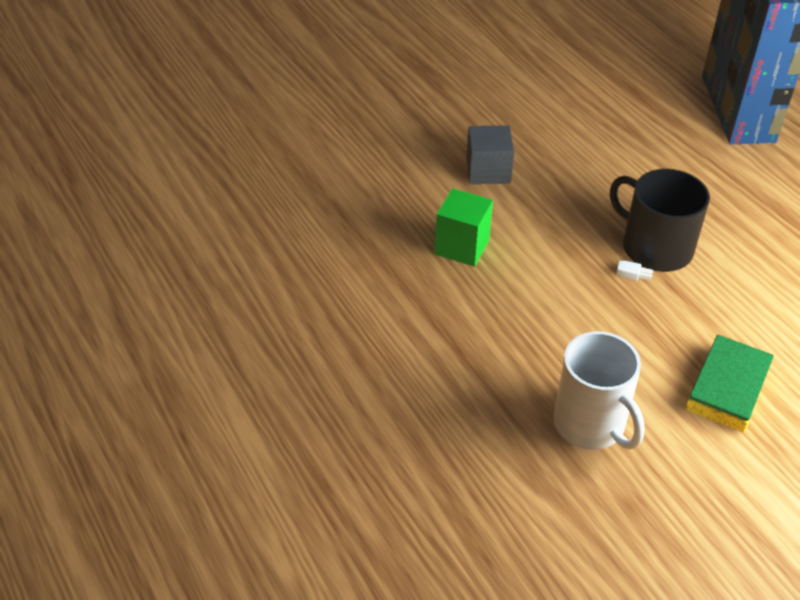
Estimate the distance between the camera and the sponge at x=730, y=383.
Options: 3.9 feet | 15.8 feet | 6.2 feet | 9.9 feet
3.9 feet
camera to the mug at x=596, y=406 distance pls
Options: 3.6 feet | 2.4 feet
3.6 feet
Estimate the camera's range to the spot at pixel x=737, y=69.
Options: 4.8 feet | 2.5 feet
4.8 feet
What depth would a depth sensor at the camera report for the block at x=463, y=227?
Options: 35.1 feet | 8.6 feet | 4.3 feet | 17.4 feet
4.3 feet
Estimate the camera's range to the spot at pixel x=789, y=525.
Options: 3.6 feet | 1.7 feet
3.6 feet
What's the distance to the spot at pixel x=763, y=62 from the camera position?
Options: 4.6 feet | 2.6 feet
4.6 feet
